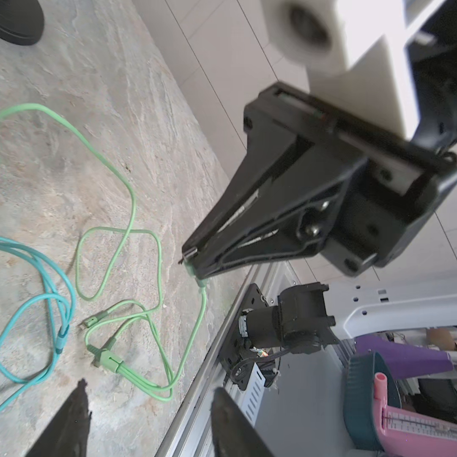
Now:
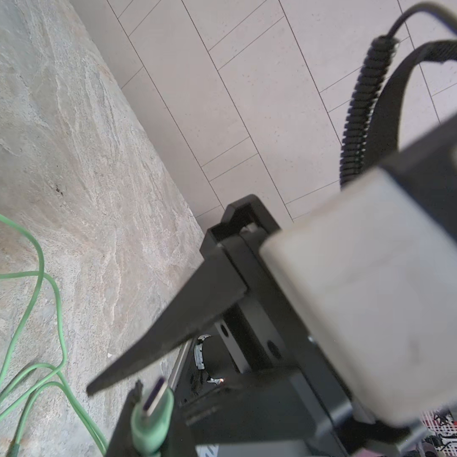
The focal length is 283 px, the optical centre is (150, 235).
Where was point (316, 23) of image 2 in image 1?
hidden
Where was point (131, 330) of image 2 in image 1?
[183, 290]
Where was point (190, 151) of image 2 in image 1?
[240, 143]
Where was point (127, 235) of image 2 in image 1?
[181, 212]
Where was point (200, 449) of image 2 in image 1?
[240, 404]
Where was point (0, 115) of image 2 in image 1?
[86, 106]
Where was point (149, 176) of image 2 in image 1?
[202, 164]
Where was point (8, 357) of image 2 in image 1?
[90, 286]
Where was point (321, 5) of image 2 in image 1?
out of view
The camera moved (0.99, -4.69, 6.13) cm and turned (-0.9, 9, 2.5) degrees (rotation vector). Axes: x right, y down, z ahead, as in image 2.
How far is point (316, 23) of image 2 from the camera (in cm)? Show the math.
Same point in image 1: hidden, so can't triangulate
Depth by eye ≈ 48.1 cm
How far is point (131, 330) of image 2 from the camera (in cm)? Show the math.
Same point in image 1: (183, 290)
Lens distortion: small, but non-square pixels can throw off triangulation
Depth by eye ≈ 38.0 cm
